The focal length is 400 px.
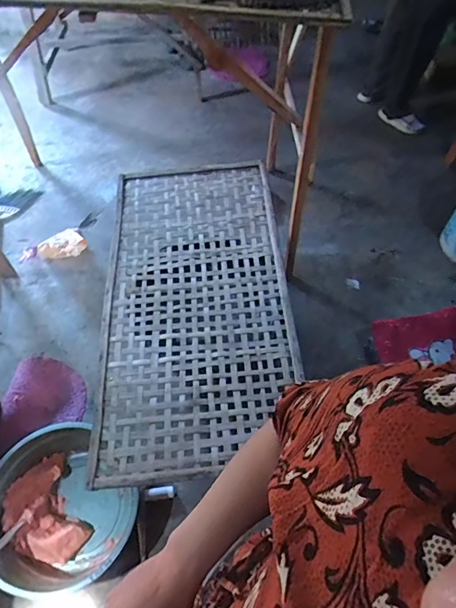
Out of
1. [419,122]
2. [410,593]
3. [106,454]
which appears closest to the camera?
[410,593]

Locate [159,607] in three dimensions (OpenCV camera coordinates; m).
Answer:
(-0.064, 0.283, 0.377)

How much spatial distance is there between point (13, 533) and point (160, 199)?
120.1 cm

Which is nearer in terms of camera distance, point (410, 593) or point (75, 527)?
point (410, 593)

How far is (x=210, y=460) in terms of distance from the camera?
1.074 meters

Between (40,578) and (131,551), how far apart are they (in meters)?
0.240

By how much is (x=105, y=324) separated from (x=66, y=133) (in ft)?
4.424

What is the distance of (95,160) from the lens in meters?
2.090

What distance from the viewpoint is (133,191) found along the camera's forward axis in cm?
164.4

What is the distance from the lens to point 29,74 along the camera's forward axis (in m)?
2.088

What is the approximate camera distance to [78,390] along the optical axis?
1432 millimetres

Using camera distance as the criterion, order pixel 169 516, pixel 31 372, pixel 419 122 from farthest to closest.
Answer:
pixel 419 122
pixel 31 372
pixel 169 516

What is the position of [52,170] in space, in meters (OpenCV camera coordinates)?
(-0.894, -0.681, 2.059)

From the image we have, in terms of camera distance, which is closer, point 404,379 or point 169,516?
point 404,379

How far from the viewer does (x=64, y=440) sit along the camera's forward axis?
51.03 inches

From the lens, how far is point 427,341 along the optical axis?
133.4 centimetres

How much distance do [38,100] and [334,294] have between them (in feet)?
6.208

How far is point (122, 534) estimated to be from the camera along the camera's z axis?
1.138m

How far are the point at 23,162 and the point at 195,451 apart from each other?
5.590 ft

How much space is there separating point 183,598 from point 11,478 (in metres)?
1.003

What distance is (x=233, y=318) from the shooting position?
51.98 inches

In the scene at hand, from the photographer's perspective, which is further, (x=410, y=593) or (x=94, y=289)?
(x=94, y=289)

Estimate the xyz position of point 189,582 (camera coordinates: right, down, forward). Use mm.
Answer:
(-37, 266, 386)
